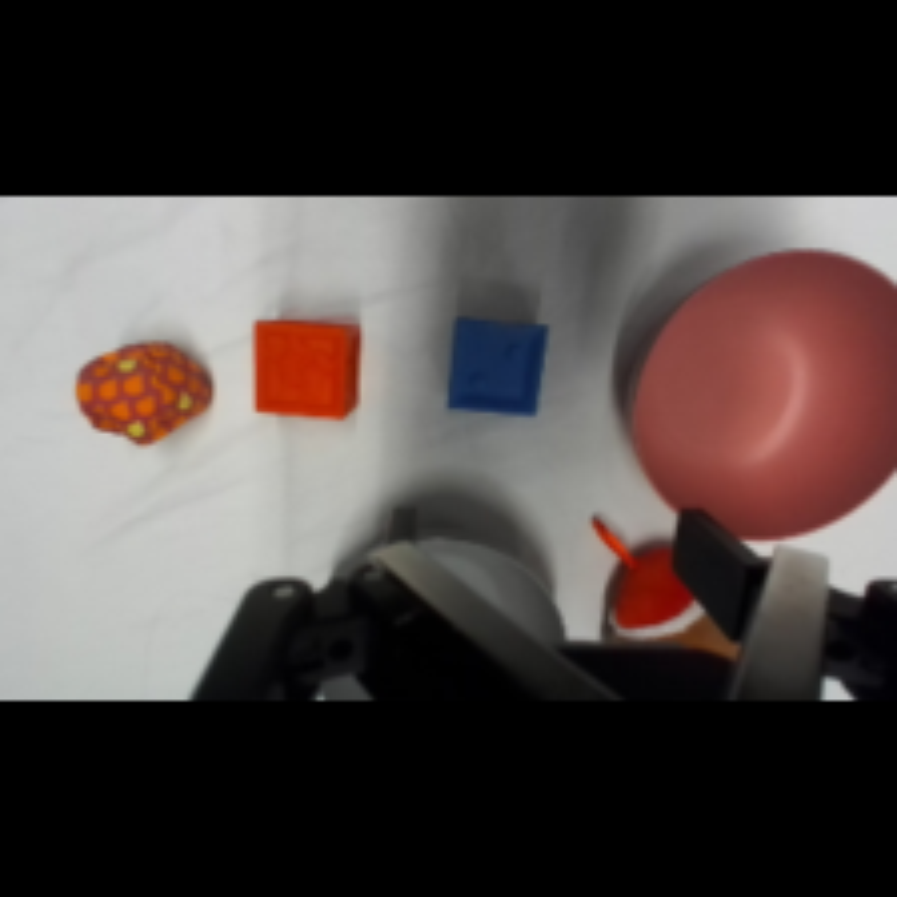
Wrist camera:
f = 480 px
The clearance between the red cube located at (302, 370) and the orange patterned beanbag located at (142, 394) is 5.0 centimeters.
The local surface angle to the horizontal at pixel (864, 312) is 67°.
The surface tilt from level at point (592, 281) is 0°.
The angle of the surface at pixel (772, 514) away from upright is 20°.
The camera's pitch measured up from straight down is 13°.
